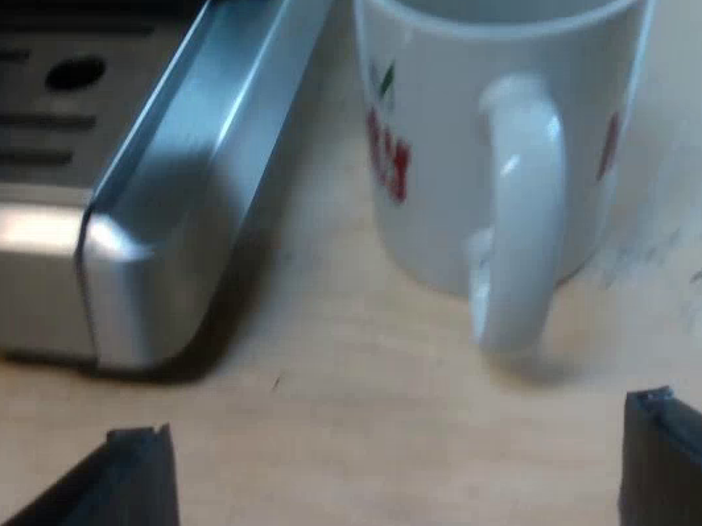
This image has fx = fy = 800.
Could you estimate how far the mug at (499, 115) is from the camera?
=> 0.195 metres
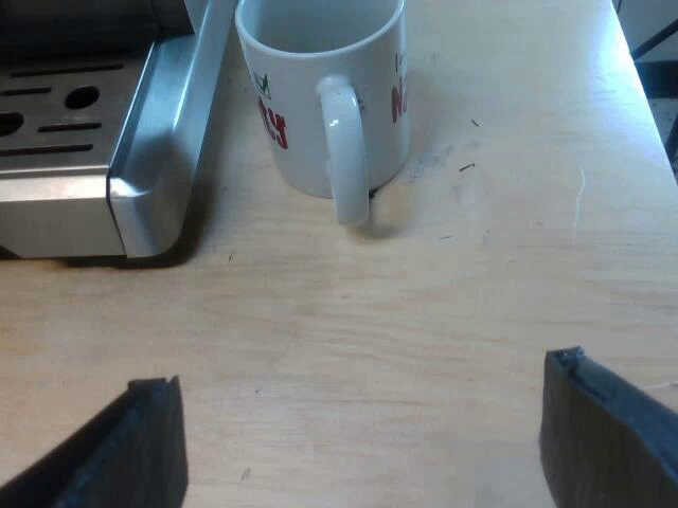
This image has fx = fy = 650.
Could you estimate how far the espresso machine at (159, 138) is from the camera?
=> 0.331 metres
